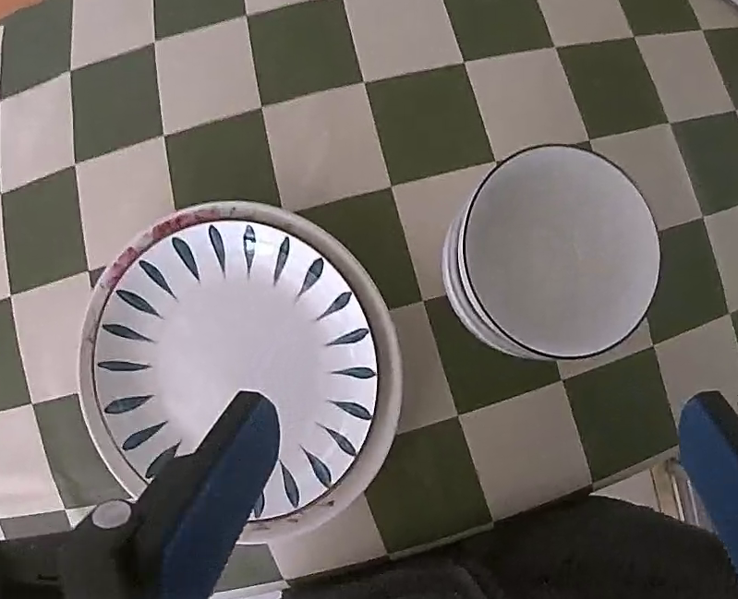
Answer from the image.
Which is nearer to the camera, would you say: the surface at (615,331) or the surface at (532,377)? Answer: surface at (615,331)
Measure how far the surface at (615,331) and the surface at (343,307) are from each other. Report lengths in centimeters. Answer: 16
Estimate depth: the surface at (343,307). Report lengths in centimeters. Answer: 34
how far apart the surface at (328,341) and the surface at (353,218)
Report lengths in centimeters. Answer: 9
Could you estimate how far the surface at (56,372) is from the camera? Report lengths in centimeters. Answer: 37
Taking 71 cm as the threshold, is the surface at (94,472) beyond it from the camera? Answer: No.
